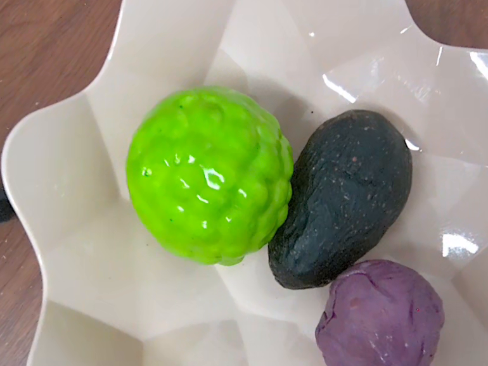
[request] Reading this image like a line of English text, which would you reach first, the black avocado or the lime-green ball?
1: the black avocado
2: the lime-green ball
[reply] 2: the lime-green ball
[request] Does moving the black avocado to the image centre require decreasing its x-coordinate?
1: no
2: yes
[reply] 2: yes
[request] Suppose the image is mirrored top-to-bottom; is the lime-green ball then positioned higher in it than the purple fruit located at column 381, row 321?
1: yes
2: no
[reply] 2: no
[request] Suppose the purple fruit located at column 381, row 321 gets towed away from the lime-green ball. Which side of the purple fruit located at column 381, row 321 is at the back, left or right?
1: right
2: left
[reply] 2: left
